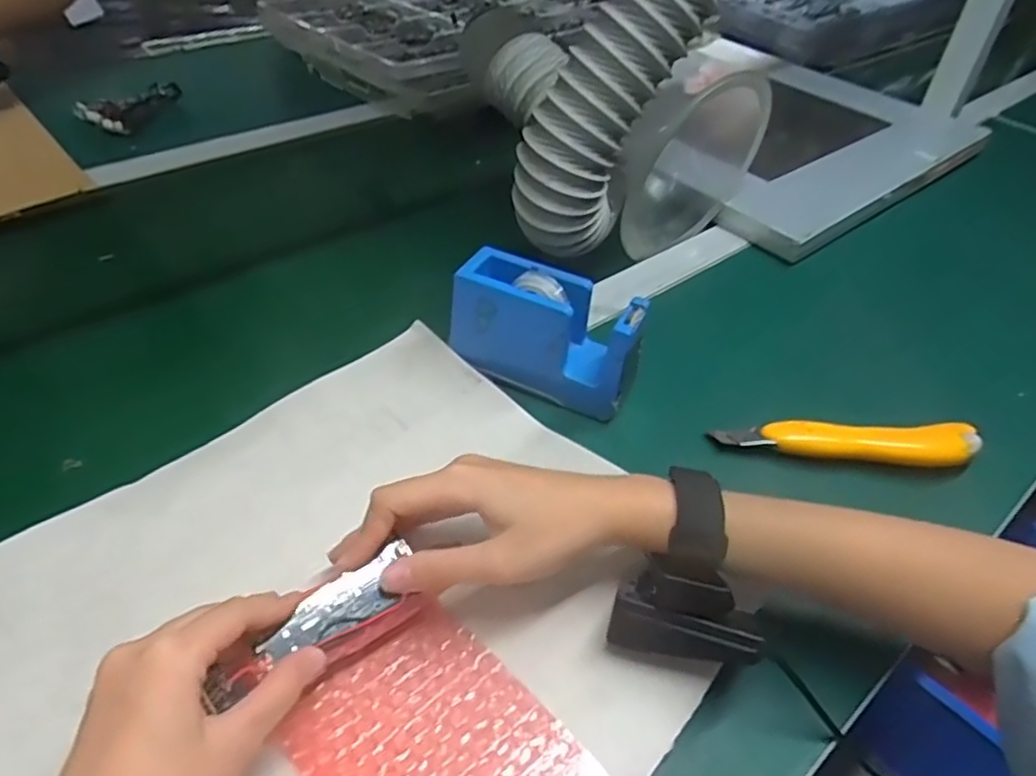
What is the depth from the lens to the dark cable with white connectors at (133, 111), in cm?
80.7
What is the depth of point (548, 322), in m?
0.466
